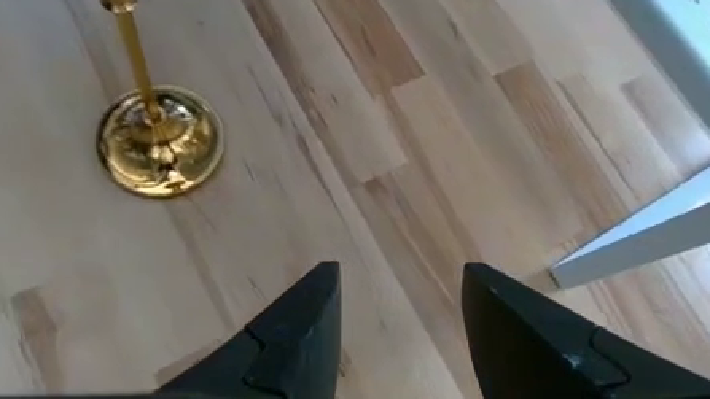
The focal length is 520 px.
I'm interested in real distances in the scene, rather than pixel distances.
Length of the straight line joining the spot at (117, 348) and the spot at (344, 283)?
distance from the spot at (117, 348) to the spot at (344, 283) is roughly 4.6 inches
What depth would a depth sensor at the camera report for the spot at (419, 253)?
From the viewpoint of this photo, the spot at (419, 253) is 11.7 inches away.
How far is the spot at (655, 37) from the spot at (104, 269)?
The real-world distance between the spot at (655, 37) and the spot at (104, 269) is approximately 10.5 inches.
Work out how far the spot at (655, 37) is from the camera's viewpoint.
From the lens, the spot at (655, 37) is about 7.3 inches away.
Could you estimate how far the spot at (117, 348) is from the camera?
The depth of the spot at (117, 348) is 9.8 inches.
